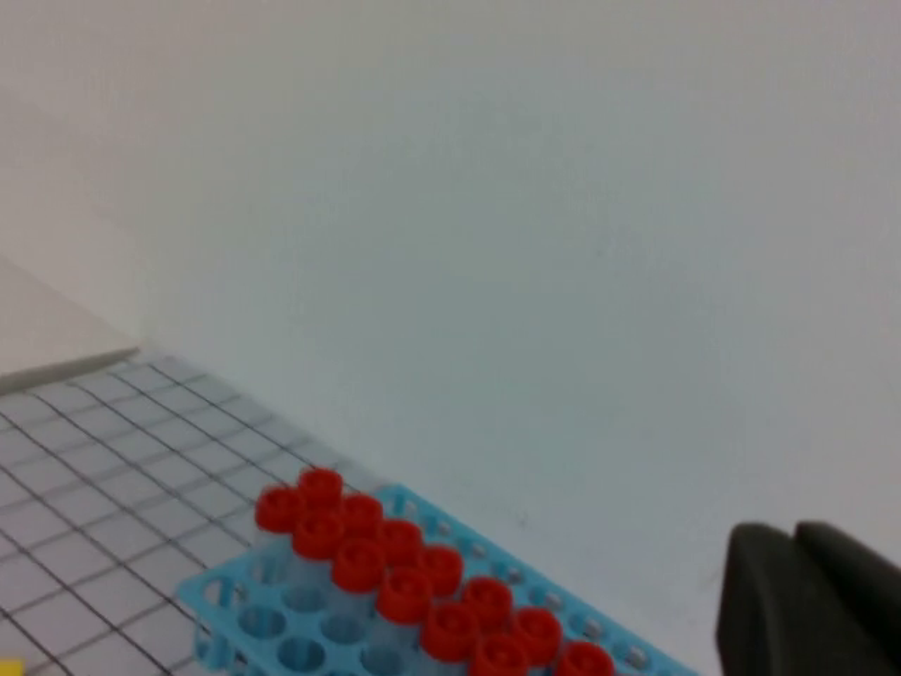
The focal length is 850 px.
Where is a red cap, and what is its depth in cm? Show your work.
Pixel: (448, 637)
Edge pixels: (424, 623), (475, 640)
Size in pixels = √((475 − 424)² + (640 − 623)²) = 54 px
Physical size ≈ 2.6 cm
Depth = focal length × physical size ÷ size in pixels = 850 × 2.6 ÷ 54 = 40.9 cm
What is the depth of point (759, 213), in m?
0.480
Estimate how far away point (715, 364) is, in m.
0.511
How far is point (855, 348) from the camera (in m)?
0.466
